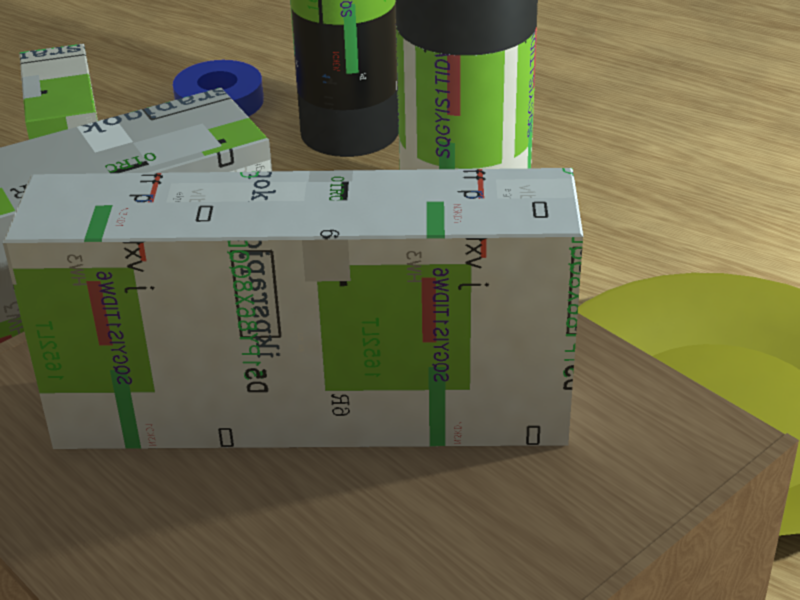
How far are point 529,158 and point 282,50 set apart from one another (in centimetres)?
34.4

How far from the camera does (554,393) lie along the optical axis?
1.562 ft

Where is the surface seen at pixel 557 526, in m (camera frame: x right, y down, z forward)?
(0.053, 0.076, 0.462)

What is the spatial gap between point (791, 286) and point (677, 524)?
0.430 meters

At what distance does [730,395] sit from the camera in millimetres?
805

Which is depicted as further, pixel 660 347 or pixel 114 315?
pixel 660 347

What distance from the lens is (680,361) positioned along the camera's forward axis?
830 mm

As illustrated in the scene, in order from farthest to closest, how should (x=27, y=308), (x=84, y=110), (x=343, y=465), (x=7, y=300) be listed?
(x=84, y=110) > (x=7, y=300) > (x=343, y=465) > (x=27, y=308)

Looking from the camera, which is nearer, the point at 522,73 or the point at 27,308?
the point at 27,308

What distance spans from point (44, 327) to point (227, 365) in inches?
2.45

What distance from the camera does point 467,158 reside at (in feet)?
2.852

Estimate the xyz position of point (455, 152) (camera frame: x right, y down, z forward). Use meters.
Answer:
(0.035, -0.093, 0.867)

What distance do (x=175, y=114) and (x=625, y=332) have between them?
12.26 inches

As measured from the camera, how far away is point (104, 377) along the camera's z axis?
47.5 centimetres

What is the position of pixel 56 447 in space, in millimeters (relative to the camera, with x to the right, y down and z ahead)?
(-124, 53, 495)

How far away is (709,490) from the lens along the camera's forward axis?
18.63 inches

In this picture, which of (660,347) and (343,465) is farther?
(660,347)

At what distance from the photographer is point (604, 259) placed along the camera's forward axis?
92.1 cm

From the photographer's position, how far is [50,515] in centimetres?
47.1

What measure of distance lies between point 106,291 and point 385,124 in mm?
597

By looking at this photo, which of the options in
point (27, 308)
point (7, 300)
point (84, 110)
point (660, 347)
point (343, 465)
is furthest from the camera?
point (660, 347)

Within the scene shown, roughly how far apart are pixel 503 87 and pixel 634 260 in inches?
6.23

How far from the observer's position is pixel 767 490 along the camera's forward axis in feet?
1.613
